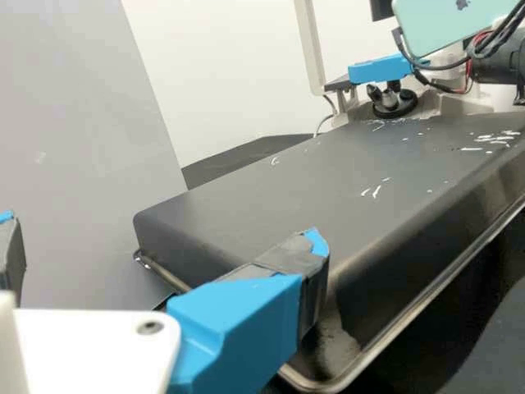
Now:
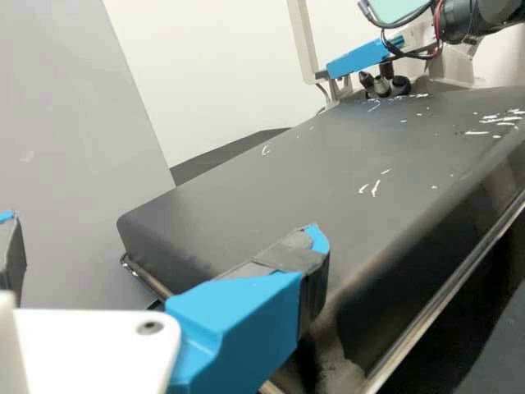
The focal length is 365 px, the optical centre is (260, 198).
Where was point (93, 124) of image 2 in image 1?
[113, 126]
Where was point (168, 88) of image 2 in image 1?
[176, 93]
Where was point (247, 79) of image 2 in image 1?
[253, 86]
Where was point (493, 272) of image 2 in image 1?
[487, 275]
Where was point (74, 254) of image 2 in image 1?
[91, 249]
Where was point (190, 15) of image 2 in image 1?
[200, 22]
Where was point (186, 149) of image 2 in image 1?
[192, 153]
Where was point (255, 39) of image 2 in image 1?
[262, 48]
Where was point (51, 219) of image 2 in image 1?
[71, 215]
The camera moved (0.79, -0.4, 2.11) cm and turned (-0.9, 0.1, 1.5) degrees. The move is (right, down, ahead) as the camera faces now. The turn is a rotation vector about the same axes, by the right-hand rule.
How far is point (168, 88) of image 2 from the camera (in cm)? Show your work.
Match in image 1: (176, 93)
Lens distortion: small
Corrected for the turn = (176, 93) rotated by (0.9, -0.1, -1.5) degrees = (172, 89)
Disparity in x = 172 - 168 = 4 px, too small to triangulate
Depth by eye ~ 125.7 cm
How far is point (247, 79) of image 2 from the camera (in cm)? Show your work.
Match in image 1: (253, 86)
Lens distortion: small
Corrected for the turn = (253, 86) rotated by (0.9, -0.1, -1.5) degrees = (249, 80)
Disparity in x = 249 - 247 = 2 px, too small to triangulate
Depth by eye ~ 137.0 cm
